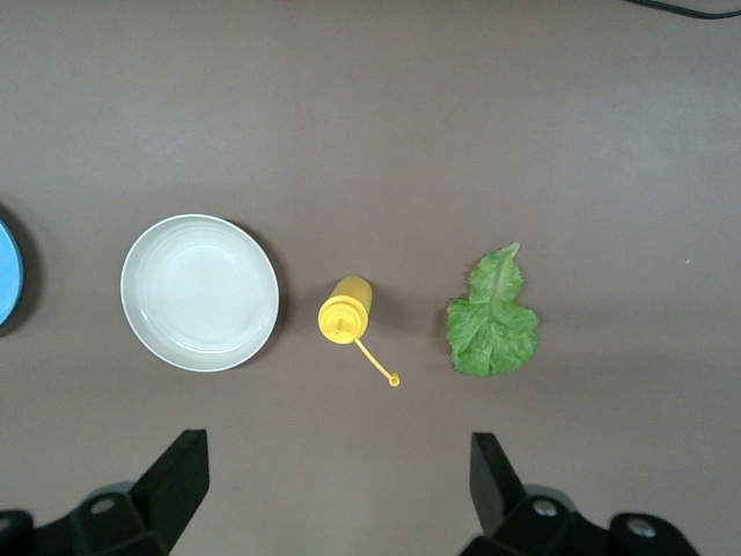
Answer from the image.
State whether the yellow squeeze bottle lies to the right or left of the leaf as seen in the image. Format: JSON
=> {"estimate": "left"}
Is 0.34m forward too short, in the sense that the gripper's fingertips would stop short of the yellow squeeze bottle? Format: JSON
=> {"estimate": false}
